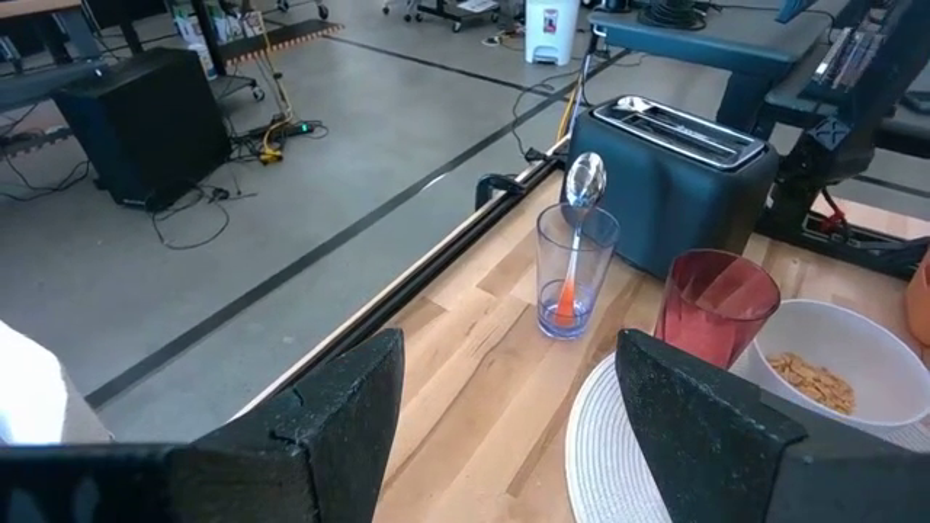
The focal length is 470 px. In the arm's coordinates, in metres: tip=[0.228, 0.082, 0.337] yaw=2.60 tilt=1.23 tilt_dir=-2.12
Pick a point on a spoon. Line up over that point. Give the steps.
Spoon: pixel (586, 180)
Where the gripper would land: below the image
Gap right in the image ≈ 0.118 m
Gap up in the image ≈ 0.387 m
Image right, in the arm's axes = (cos(yaw), sin(yaw)) = (cos(2.60), sin(2.60)) = (-0.857, 0.516)
Image up, in the arm's axes = (-sin(yaw), cos(yaw)) = (-0.516, -0.857)
Move = gap right × image right + gap up × image up = 0.118 × (-0.857, 0.516) + 0.387 × (-0.516, -0.857) = (-0.301, -0.271) m
Goal = tip + move = (0.228, 0.082) + (-0.301, -0.271) = (-0.073, -0.189) m
Distance to move = √((-0.301)² + (-0.271)²) = 0.405 m
Lined up before moving (within 0.02 m)? 0.405 ≥ 0.02, so no
